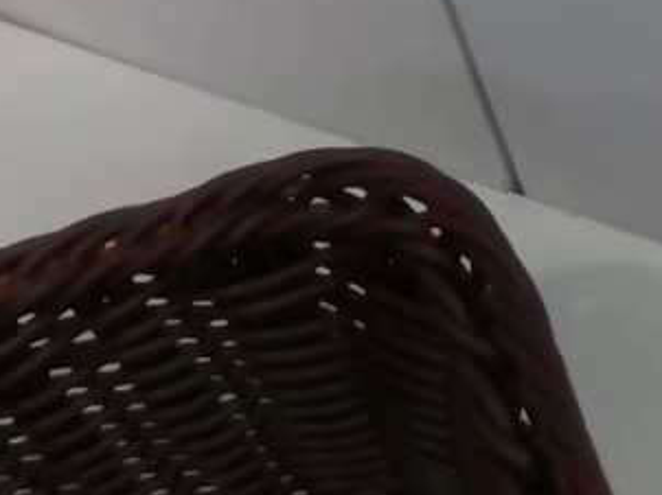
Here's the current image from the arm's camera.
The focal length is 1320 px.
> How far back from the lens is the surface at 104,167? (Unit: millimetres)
It's 414 mm away.
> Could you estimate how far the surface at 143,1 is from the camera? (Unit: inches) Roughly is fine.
Somewhere near 15 in.
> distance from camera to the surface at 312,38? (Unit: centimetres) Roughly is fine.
35 cm, roughly.
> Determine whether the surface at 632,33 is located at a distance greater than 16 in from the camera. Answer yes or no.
no
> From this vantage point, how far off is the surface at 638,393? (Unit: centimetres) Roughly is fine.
Roughly 32 cm from the viewpoint.
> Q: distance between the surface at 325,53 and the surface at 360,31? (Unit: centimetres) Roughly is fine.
Best guess: 2 cm.
